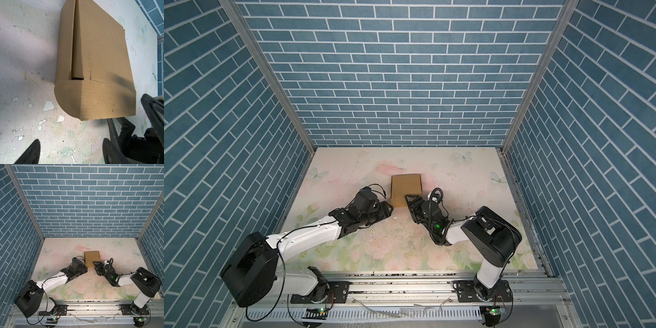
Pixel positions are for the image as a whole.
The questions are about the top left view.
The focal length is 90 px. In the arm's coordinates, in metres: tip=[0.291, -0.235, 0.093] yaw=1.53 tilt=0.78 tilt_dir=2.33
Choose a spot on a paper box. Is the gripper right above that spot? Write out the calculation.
Paper box: pixel (99, 63)
Where the gripper would land: (42, 123)
Error right in the picture ≈ 0.067 m
Error up in the picture ≈ 0.093 m
Picture right, in the arm's axes = (cos(yaw), sin(yaw)) = (cos(1.53), sin(1.53)) = (0.041, 0.999)
Picture up, in the arm's axes = (-sin(yaw), cos(yaw)) = (-0.999, 0.041)
Move = error right × picture right + error up × picture up = 0.067 × (0.041, 0.999) + 0.093 × (-0.999, 0.041) = (-0.090, 0.071) m
Target = tip + move = (0.291, -0.235) + (-0.090, 0.071) = (0.201, -0.164) m
Length of the move = √((-0.090)² + 0.071²) = 0.115 m
Lined up (within 0.02 m)? 0.115 ≥ 0.02, so no
